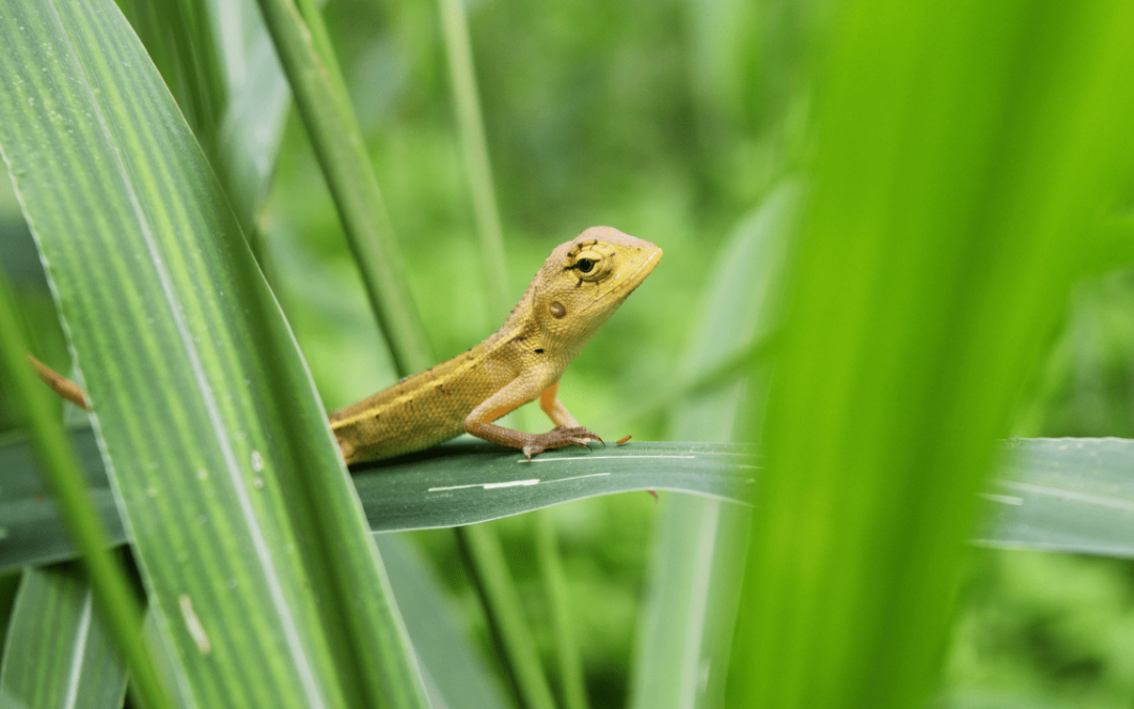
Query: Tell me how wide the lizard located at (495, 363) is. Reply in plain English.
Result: The span of the lizard located at (495, 363) from edge to edge is 1.7 cm.
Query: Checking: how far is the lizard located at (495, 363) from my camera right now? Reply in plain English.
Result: The depth of the lizard located at (495, 363) is 10.8 cm.
